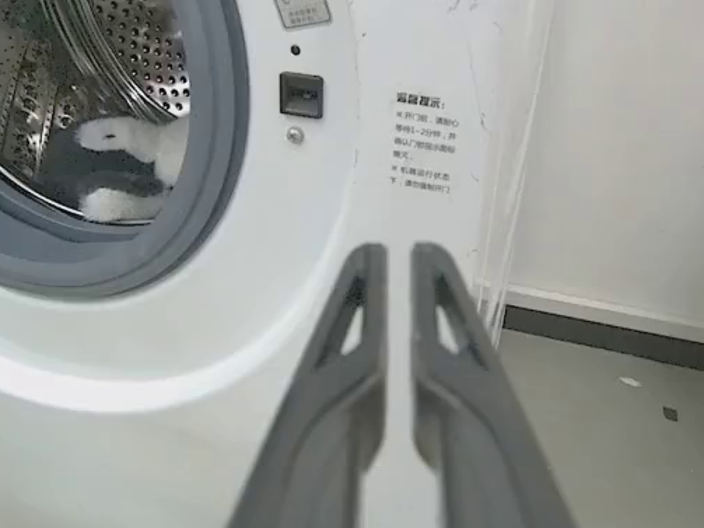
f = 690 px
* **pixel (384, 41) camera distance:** 29.9 cm
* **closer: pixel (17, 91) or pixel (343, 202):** Pixel (343, 202)
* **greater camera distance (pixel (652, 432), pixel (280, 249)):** Pixel (652, 432)
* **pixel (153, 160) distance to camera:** 60.0 cm
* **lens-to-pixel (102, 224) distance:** 54.4 cm
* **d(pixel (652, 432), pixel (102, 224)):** 66.3 cm
